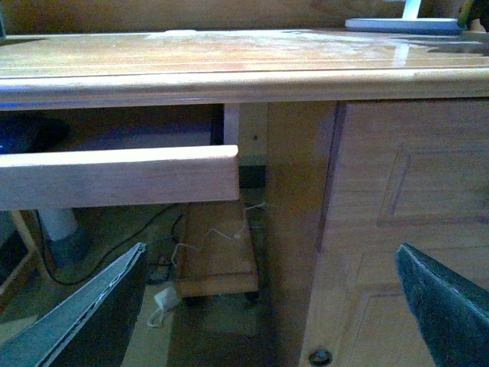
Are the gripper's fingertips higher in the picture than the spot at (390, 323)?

Yes

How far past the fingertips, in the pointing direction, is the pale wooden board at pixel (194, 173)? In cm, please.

14.9 centimetres

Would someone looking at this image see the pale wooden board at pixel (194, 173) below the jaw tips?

No

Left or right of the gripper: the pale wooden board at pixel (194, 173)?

Left

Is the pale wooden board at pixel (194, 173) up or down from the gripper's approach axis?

Down

